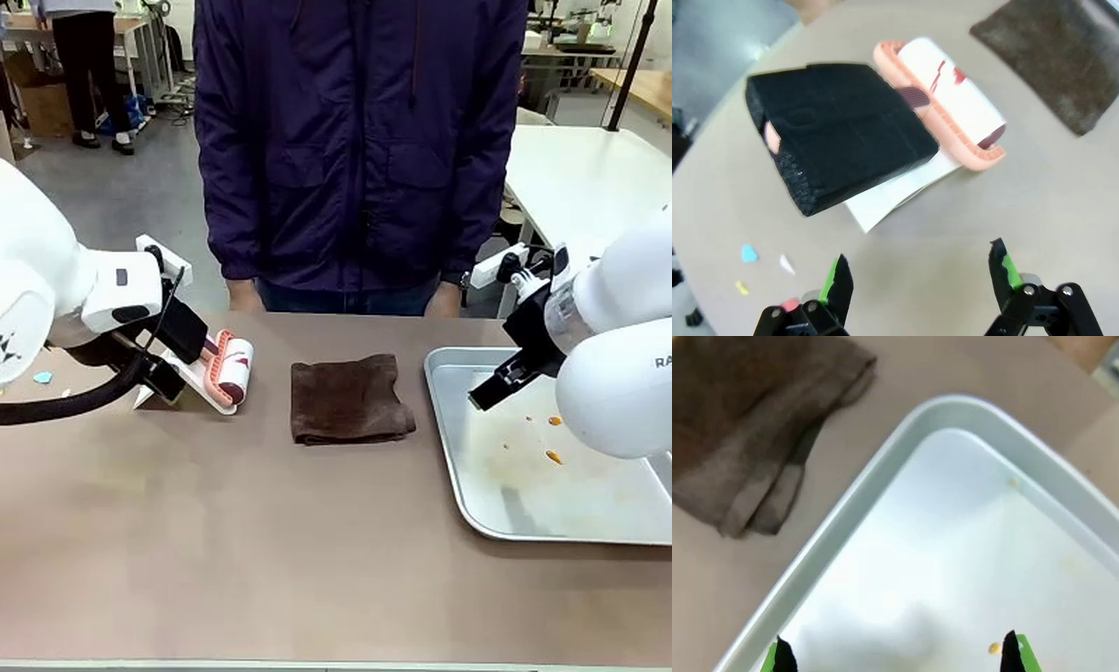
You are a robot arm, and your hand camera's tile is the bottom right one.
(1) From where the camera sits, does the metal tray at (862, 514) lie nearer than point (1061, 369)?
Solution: yes
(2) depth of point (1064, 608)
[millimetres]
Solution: 263 mm
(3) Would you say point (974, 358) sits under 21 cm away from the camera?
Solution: no
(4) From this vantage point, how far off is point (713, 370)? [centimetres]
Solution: 25.5 cm
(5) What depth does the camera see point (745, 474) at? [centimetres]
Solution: 23.1 cm
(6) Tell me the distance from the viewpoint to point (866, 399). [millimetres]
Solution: 277 mm
